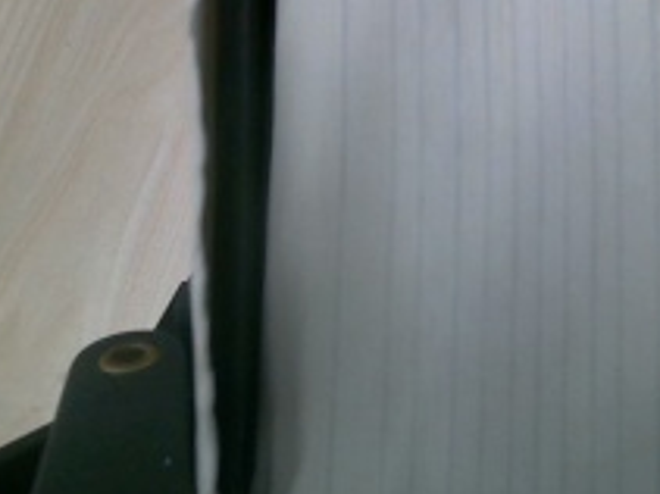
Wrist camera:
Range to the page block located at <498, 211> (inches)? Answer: Roughly 2.7 inches.
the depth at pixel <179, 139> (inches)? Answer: Roughly 10.3 inches.
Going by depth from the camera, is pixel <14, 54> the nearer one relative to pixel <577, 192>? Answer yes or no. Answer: No.
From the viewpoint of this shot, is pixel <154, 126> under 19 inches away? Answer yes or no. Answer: Yes.
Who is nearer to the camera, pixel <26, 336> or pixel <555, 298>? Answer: Pixel <555, 298>.
